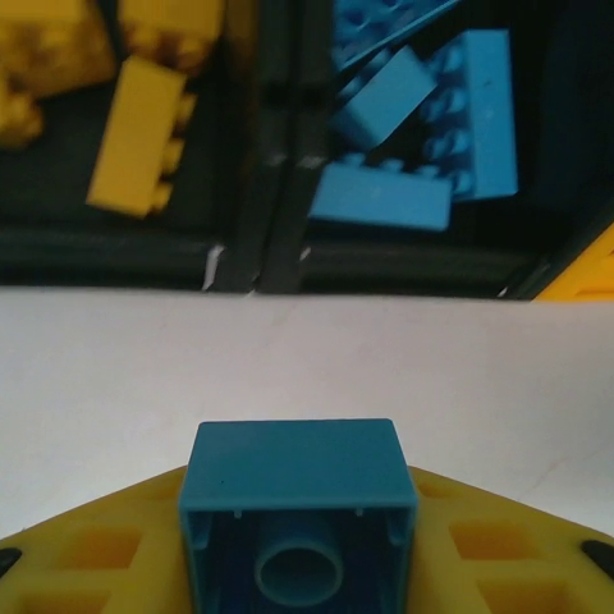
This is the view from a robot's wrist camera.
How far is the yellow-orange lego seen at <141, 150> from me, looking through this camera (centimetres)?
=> approx. 16.6 centimetres
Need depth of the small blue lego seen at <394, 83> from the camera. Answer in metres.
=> approx. 0.185 metres
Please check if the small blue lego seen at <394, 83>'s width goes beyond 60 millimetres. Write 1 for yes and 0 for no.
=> 0
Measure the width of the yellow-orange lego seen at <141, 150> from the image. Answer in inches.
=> approx. 1.0 inches
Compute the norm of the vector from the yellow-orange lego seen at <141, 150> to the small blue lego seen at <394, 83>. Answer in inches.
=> approx. 3.7 inches
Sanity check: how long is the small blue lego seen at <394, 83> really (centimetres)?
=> approx. 3.8 centimetres
